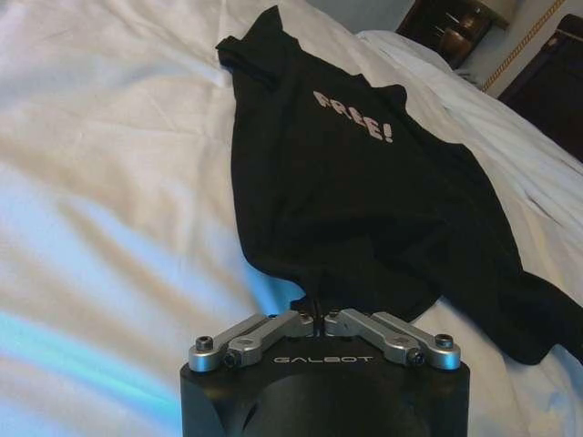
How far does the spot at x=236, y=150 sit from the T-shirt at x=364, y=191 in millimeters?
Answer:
140 millimeters
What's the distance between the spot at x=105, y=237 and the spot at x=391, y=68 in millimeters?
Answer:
1134 millimeters
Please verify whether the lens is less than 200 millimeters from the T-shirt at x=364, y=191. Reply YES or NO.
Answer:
NO
